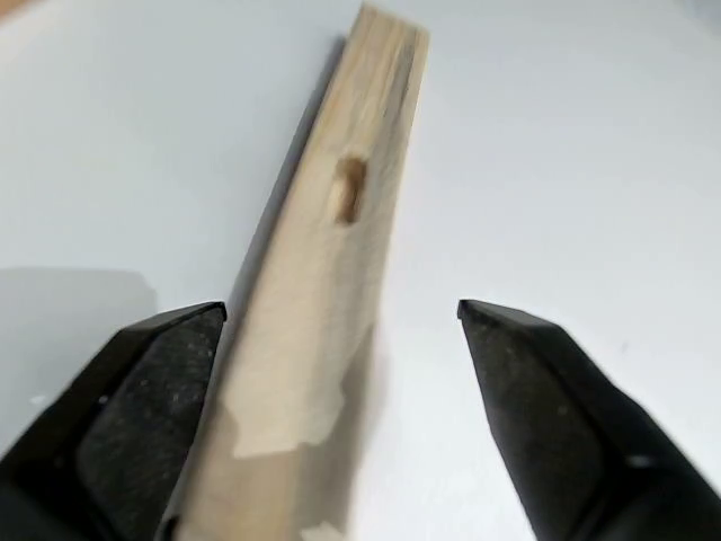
Let me know whether the point at 517,390 is farther from the camera than 10 centimetres. Reply YES or NO. -> NO
Am I right that the point at 251,450 is closer to the camera than the point at 313,301, or not? Reply YES or NO. -> YES
Tell me the distance between the camera and the point at 70,407. -> about 6 centimetres
Would the point at 239,272 be farther from the viewpoint than the point at 142,423? Reply YES or NO. -> YES
